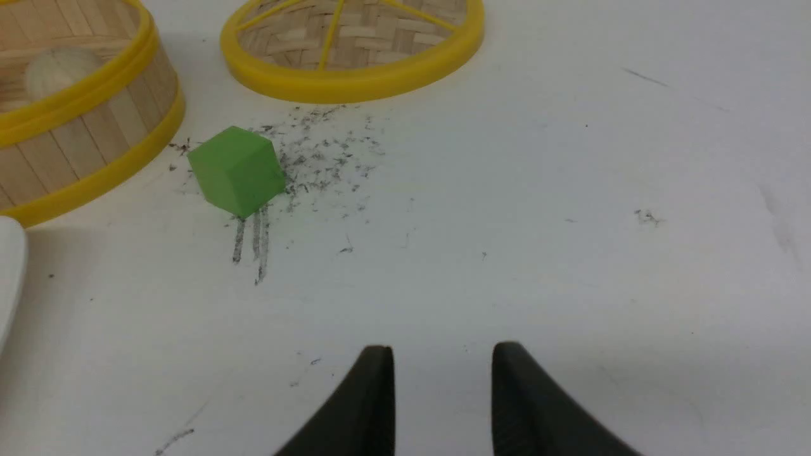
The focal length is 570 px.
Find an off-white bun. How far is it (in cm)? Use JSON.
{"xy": [63, 65], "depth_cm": 37.1}
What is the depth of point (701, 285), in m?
0.267
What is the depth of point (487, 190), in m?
0.331
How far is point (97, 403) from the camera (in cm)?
24.7
